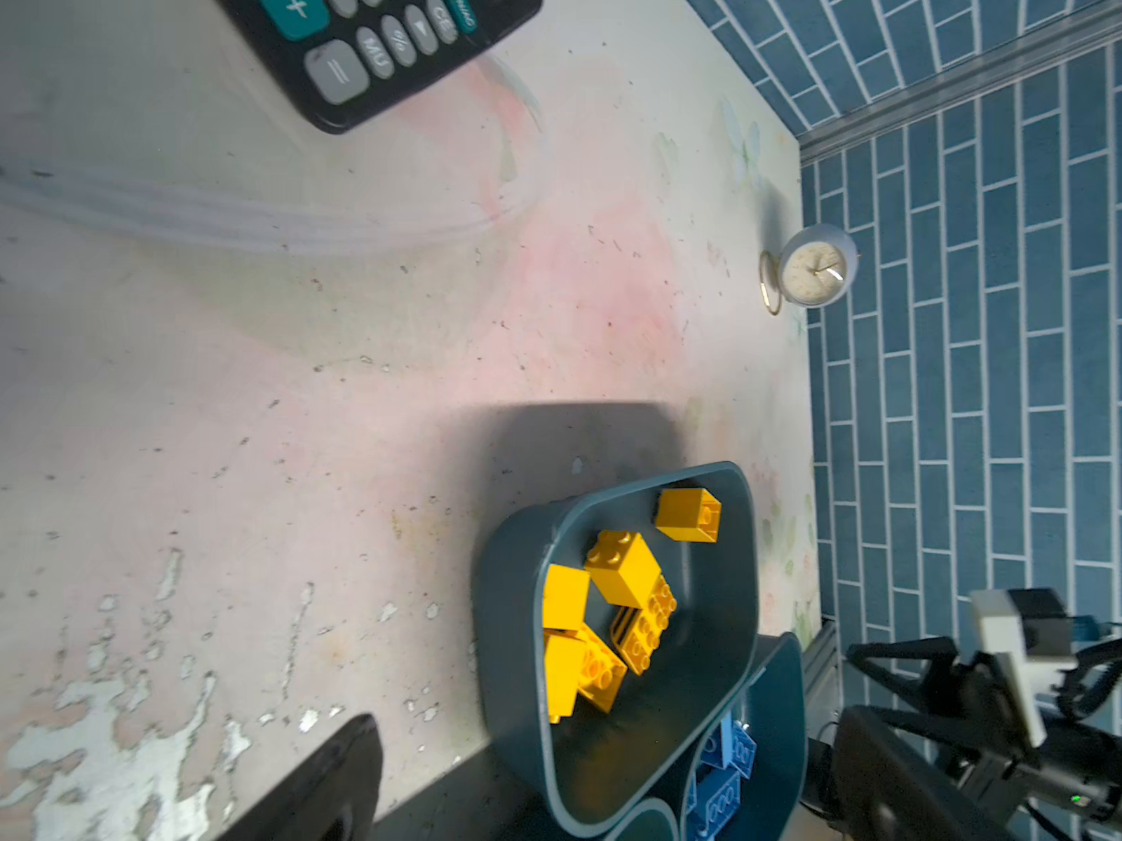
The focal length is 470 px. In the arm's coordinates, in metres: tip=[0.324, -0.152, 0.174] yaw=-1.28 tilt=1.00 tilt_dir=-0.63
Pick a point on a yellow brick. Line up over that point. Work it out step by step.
Yellow brick: at (565, 582)
Where the gripper would land: (294, 609)
Gap right in the picture: about 0.122 m
Gap up in the picture: about -0.003 m
Picture right, in the arm's axes = (cos(yaw), sin(yaw)) = (cos(-1.28), sin(-1.28)) = (0.287, -0.958)
Picture up, in the arm's axes = (-sin(yaw), cos(yaw)) = (0.958, 0.287)
Move = gap right * picture right + gap up * picture up = 0.122 * (0.287, -0.958) + (-0.003) * (0.958, 0.287) = (0.032, -0.118) m
Target = tip + move = (0.324, -0.152) + (0.032, -0.118) = (0.356, -0.270) m
Length of the move = sqrt(0.032^2 + (-0.118)^2) = 0.122 m
Already lined up (within 0.02 m)? 0.122 >= 0.02, so no
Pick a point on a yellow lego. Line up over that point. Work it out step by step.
Yellow lego: at (687, 509)
Where the gripper would land: (294, 609)
Gap right in the picture: about 0.257 m
Gap up in the picture: about 0.031 m
Picture right, in the arm's axes = (cos(yaw), sin(yaw)) = (cos(-1.28), sin(-1.28)) = (0.287, -0.958)
Picture up, in the arm's axes = (-sin(yaw), cos(yaw)) = (0.958, 0.287)
Move = gap right * picture right + gap up * picture up = 0.257 * (0.287, -0.958) + 0.031 * (0.958, 0.287) = (0.103, -0.237) m
Target = tip + move = (0.324, -0.152) + (0.103, -0.237) = (0.427, -0.389) m
Length of the move = sqrt(0.103^2 + (-0.237)^2) = 0.258 m
Already lined up (within 0.02 m)? 0.258 >= 0.02, so no
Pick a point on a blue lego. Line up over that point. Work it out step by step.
Blue lego: at (719, 790)
Where the gripper would land: (294, 609)
Gap right in the picture: about 0.327 m
Gap up in the picture: about -0.201 m
Picture right, in the arm's axes = (cos(yaw), sin(yaw)) = (cos(-1.28), sin(-1.28)) = (0.287, -0.958)
Picture up, in the arm's axes = (-sin(yaw), cos(yaw)) = (0.958, 0.287)
Move = gap right * picture right + gap up * picture up = 0.327 * (0.287, -0.958) + (-0.201) * (0.958, 0.287) = (-0.099, -0.371) m
Target = tip + move = (0.324, -0.152) + (-0.099, -0.371) = (0.225, -0.523) m
Length of the move = sqrt((-0.099)^2 + (-0.371)^2) = 0.384 m
Already lined up (within 0.02 m)? 0.384 >= 0.02, so no
